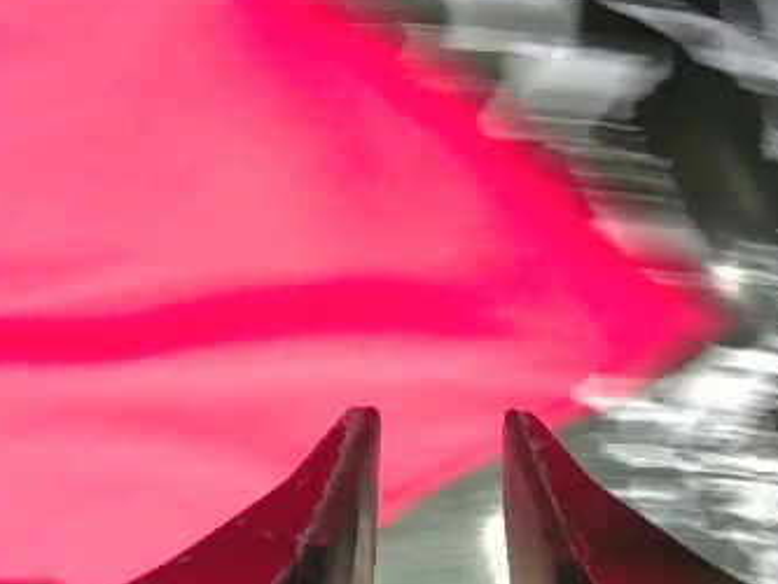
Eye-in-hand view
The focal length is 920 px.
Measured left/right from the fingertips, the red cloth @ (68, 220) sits 3 in to the left.
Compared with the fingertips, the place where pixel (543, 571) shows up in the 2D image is lower.
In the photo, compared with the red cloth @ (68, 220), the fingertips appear lower.
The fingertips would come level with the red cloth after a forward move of 3 in.
